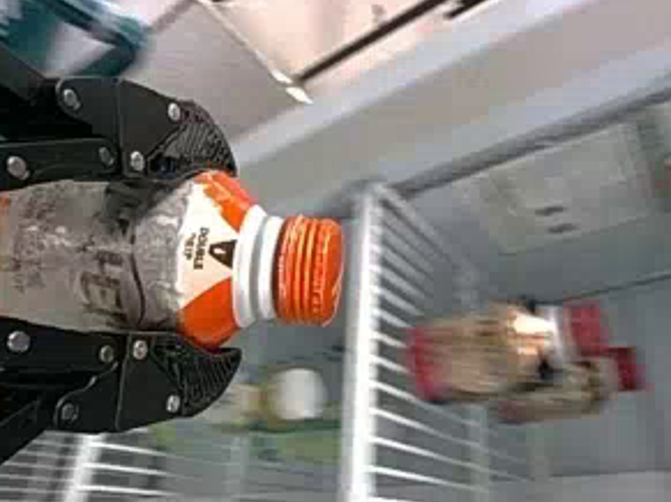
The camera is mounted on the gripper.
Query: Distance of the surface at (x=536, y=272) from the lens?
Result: Around 0.527 metres.
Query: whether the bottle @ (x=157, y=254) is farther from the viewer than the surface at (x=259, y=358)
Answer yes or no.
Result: No.
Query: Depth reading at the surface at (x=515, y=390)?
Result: Around 0.312 metres.
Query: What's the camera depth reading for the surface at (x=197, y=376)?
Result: Around 0.158 metres.
